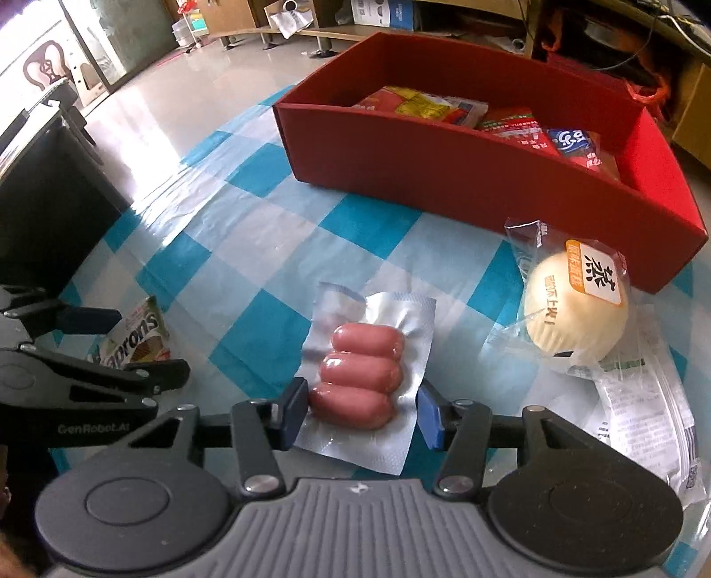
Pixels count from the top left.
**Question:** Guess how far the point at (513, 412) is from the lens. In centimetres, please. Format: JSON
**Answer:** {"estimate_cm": 14.8}

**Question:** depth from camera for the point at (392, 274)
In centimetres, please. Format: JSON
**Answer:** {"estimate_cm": 18.9}

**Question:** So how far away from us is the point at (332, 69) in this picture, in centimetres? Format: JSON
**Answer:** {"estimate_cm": 20.4}

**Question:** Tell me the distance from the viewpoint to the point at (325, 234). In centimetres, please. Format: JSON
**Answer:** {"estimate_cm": 20.8}

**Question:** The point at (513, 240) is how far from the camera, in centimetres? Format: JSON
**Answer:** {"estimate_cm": 17.4}

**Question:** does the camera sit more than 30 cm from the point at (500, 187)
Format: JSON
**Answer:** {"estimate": false}

